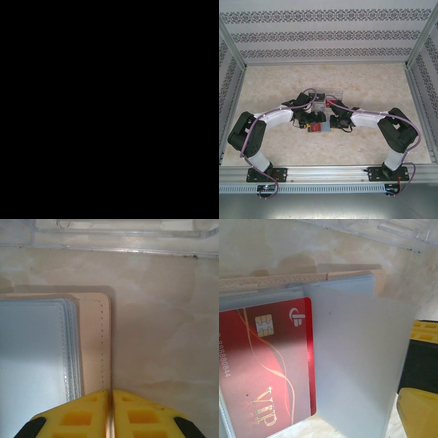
Figure out the three-component gripper-frame offset to the empty-looking sleeve near <361, 355>. right 2.6 cm; up 2.0 cm; forward 0.7 cm
How far forward along the gripper's pointing direction does the red card near <262, 365> sit relative to the gripper's fingertips? ~0.9 cm
right of the claw: the holder near <232, 283>? (Y/N) N
The red card near <262, 365>, left or right of the fingertips, and how much? left 2.5 cm
Checking: how far is the holder near <232, 283> from my camera right now? ~9.1 cm
Is the holder near <232, 283> higher or lower than the gripper's aim point in the wrist camera, and by what distance? up 5.4 cm
